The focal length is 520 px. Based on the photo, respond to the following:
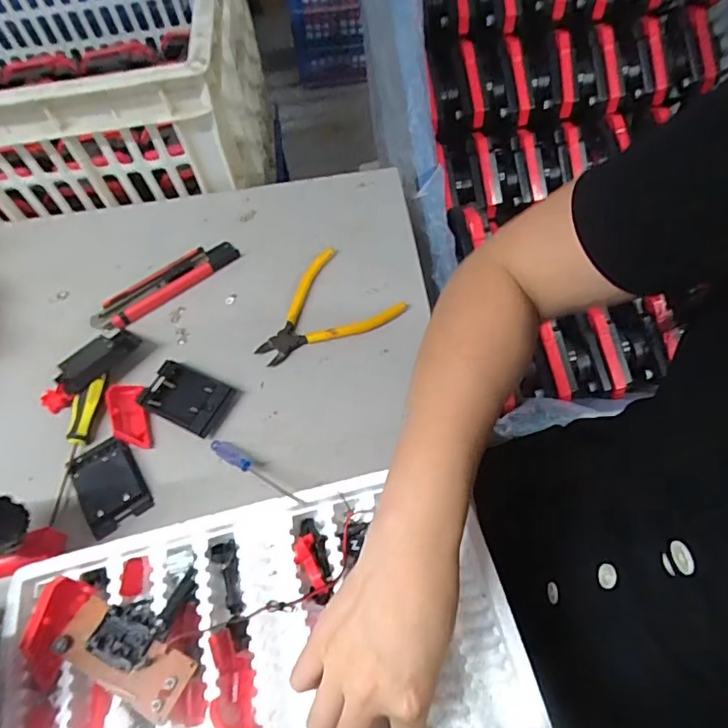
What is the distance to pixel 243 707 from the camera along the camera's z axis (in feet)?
1.150

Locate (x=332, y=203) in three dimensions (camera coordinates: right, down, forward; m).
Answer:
(-0.038, -0.193, 0.623)

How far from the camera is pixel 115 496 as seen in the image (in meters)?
0.437

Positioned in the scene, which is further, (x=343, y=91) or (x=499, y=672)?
(x=343, y=91)

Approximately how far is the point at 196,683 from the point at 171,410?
228 millimetres

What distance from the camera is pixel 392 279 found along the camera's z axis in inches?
21.84

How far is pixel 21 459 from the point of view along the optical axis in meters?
0.484

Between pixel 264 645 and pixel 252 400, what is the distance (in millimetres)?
212

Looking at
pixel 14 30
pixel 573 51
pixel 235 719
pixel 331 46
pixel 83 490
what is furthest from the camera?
pixel 331 46

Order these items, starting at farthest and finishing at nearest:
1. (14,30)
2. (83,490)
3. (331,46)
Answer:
(331,46), (14,30), (83,490)

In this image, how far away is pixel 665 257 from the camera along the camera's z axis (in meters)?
0.316

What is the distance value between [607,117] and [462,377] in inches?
30.90

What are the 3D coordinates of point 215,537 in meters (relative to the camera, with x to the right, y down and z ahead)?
(-0.114, 0.133, 0.398)

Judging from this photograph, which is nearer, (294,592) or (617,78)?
(294,592)

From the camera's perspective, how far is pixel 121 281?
59.4 cm

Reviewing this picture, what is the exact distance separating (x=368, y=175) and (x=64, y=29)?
0.831m

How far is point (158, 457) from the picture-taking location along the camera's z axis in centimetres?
46.6

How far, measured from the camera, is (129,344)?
0.506 m

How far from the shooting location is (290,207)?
0.620 meters

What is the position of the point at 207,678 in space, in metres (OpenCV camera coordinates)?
(-0.107, 0.214, 0.352)

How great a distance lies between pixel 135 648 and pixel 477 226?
0.596 metres

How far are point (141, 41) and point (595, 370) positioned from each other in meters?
1.064

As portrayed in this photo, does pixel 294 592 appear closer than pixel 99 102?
Yes
